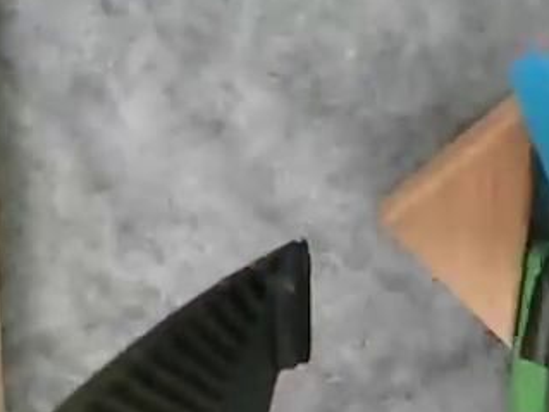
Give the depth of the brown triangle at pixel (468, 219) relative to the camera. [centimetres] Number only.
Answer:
12.5
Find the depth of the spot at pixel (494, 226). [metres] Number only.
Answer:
0.126
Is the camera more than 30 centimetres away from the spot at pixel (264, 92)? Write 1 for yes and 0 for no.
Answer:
0
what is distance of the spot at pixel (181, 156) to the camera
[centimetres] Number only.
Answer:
13.3
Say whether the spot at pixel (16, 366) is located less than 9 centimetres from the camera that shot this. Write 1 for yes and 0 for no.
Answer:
0
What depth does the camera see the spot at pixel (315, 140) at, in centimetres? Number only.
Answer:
12.9
